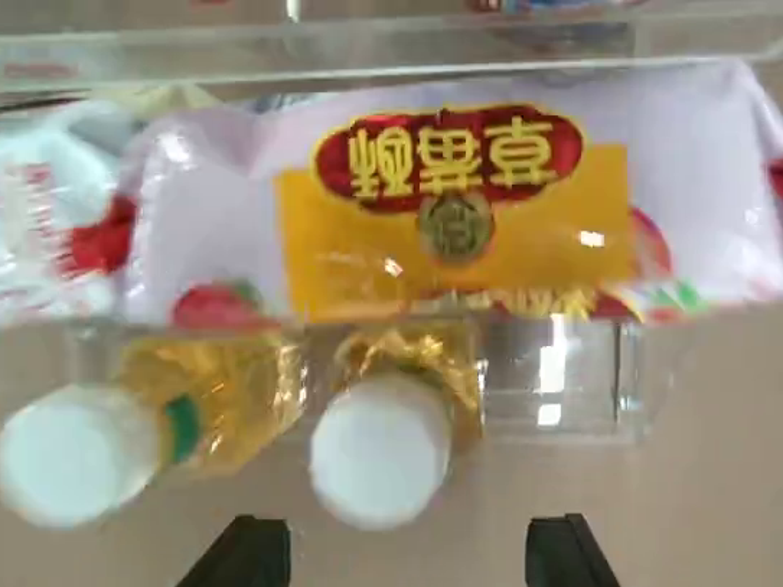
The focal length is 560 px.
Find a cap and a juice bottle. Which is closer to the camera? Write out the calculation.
Cap: pixel (382, 436), depth ≈ 15.4 cm
Juice bottle: pixel (198, 404), depth ≈ 21.1 cm
Depths: 15.4 < 21.1
Answer: cap
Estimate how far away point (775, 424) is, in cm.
30.6
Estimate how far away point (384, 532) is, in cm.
33.6
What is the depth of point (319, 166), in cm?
13.0
